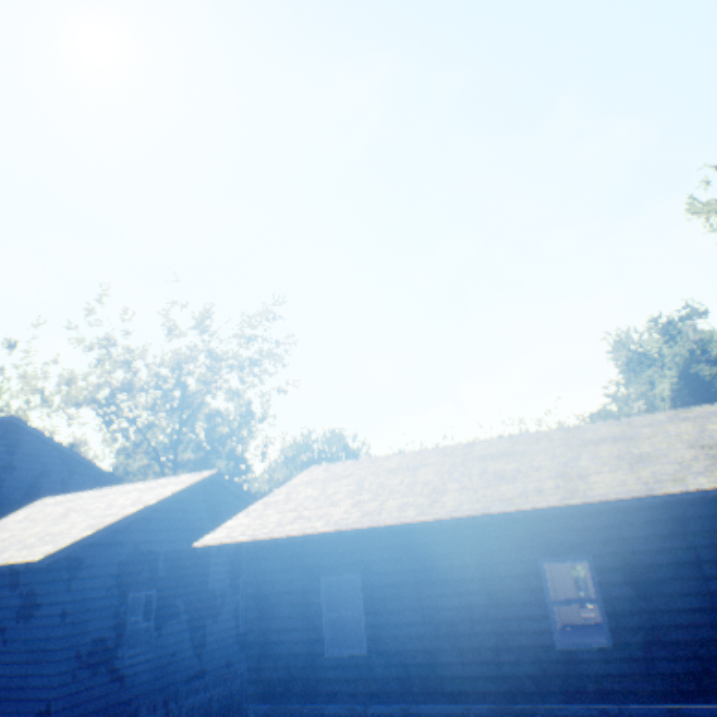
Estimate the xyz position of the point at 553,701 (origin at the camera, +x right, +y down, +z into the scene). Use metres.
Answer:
(3.67, 6.33, 12.26)

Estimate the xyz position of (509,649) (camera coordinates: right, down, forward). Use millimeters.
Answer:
(2983, 5643, 12731)

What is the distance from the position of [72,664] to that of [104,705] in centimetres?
144

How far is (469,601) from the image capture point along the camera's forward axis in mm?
13214

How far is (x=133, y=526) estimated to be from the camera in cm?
1672

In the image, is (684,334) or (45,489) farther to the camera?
(684,334)

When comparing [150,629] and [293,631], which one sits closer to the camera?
[293,631]

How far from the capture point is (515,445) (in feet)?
56.3

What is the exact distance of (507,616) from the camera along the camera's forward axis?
12.9 metres

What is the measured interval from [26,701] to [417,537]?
30.8ft

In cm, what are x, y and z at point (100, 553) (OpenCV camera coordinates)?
(-651, 478, 1556)

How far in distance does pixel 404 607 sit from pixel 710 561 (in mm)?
6097

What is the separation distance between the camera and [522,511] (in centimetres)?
1195

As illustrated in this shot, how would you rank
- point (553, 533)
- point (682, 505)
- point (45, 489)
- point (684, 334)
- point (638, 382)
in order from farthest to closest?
point (638, 382) > point (684, 334) > point (45, 489) > point (553, 533) > point (682, 505)

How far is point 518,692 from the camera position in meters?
12.5

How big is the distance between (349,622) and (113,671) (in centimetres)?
712

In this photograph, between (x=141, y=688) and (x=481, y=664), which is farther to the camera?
(x=141, y=688)

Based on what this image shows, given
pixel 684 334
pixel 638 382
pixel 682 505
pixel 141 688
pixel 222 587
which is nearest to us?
pixel 682 505

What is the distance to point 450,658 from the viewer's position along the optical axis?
13.1m

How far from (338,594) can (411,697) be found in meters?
6.32

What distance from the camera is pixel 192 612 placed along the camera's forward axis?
723 inches

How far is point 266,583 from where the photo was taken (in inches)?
597

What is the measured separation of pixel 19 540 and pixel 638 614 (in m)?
14.3
